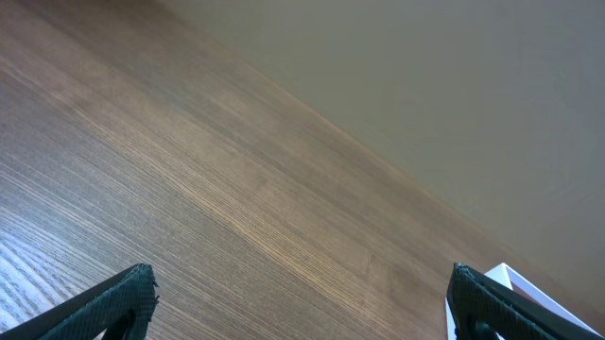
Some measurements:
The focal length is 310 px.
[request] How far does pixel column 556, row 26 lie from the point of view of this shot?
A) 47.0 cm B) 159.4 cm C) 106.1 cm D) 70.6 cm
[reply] A
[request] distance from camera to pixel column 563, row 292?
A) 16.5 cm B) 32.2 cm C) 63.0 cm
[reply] C
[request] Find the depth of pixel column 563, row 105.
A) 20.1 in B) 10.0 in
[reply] A
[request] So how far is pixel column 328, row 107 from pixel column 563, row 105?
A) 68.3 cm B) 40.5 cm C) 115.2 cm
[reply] B
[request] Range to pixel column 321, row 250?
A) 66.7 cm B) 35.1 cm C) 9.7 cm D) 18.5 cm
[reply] B
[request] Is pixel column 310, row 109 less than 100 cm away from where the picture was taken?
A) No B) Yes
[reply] B
